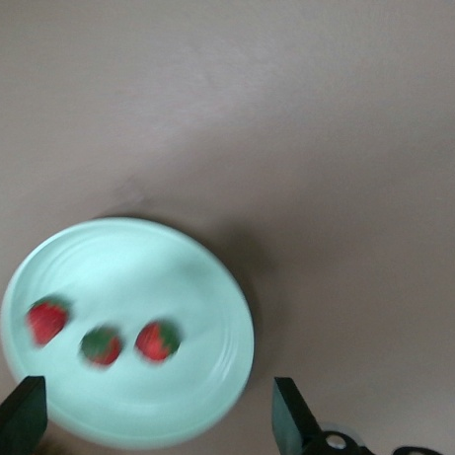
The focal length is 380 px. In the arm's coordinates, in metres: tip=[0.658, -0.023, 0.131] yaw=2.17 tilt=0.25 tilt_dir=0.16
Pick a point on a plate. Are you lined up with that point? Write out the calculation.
Plate: pixel (202, 287)
Spot straight below the gripper: (189, 268)
Error right in the picture: about 0.010 m
Error up in the picture: about -0.016 m
Picture right, in the arm's axes = (cos(yaw), sin(yaw)) = (cos(2.17), sin(2.17)) = (-0.564, 0.826)
Picture up, in the arm's axes = (-sin(yaw), cos(yaw)) = (-0.826, -0.564)
Move = error right * picture right + error up * picture up = 0.010 * (-0.564, 0.826) + (-0.016) * (-0.826, -0.564) = (0.008, 0.017) m
Target = tip + move = (0.658, -0.023) + (0.008, 0.017) = (0.666, -0.006) m
Distance to move = sqrt(0.008^2 + 0.017^2) = 0.019 m
Lined up (within 0.02 m)? 0.019 < 0.02, so yes
